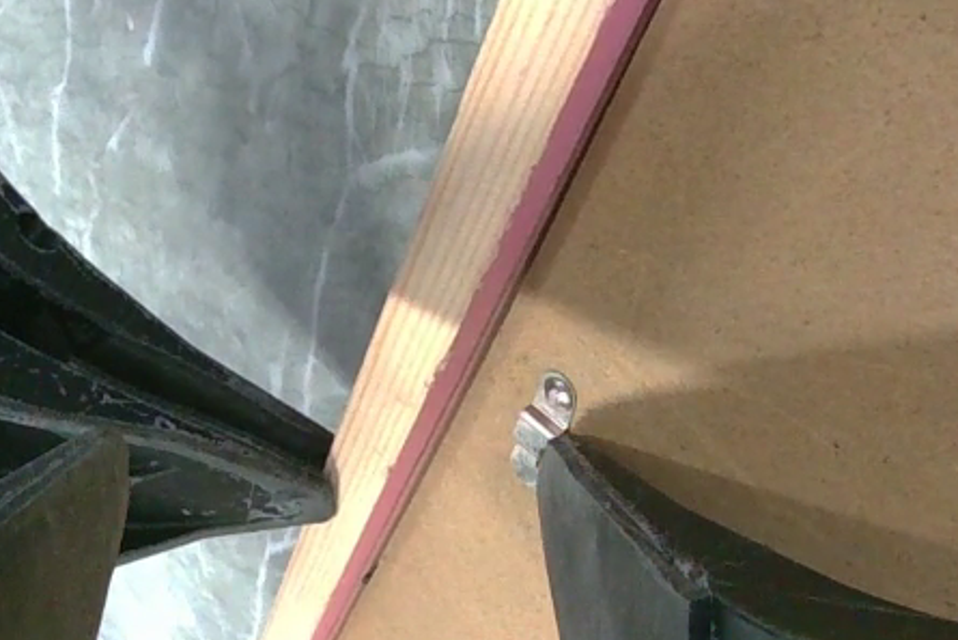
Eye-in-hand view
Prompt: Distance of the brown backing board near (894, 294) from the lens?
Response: 10.0 centimeters

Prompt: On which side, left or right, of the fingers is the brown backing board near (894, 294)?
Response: right

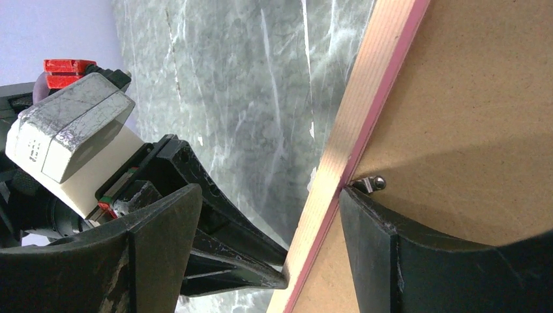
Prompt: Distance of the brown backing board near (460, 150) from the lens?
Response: 10.6 centimeters

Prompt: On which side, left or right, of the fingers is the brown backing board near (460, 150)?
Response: right

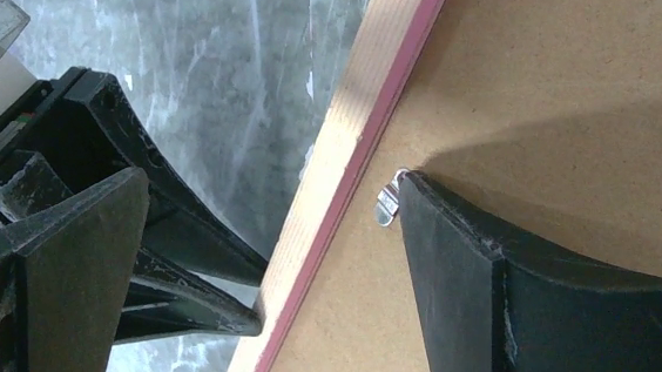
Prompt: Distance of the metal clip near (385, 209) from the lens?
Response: 16.1 centimeters

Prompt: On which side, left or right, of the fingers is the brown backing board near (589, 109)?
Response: right

